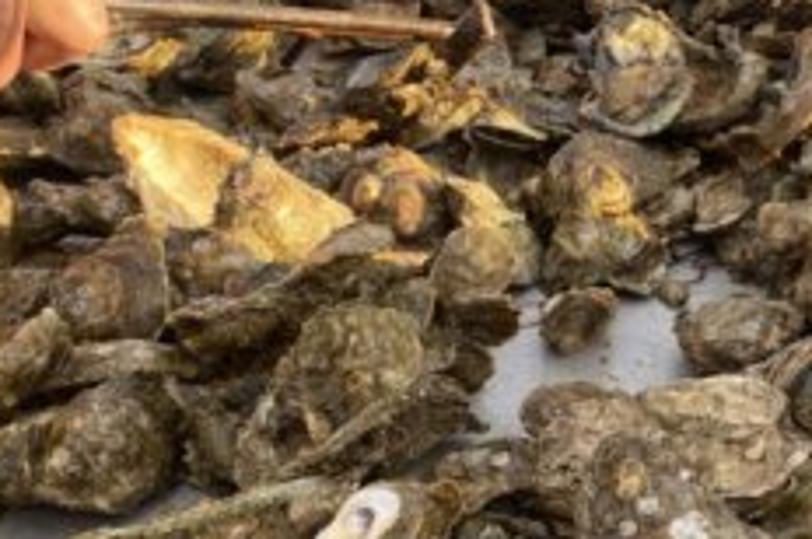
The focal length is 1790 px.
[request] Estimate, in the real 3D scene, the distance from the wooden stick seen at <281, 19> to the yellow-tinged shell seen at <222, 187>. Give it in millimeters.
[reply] 111 mm.
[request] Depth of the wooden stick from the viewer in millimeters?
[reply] 682 mm.
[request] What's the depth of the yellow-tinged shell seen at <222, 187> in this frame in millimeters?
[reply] 594 mm.
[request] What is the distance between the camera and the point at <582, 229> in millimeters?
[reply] 610 mm.
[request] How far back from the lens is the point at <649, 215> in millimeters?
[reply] 636 mm.
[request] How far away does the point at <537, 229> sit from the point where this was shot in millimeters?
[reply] 633 mm.
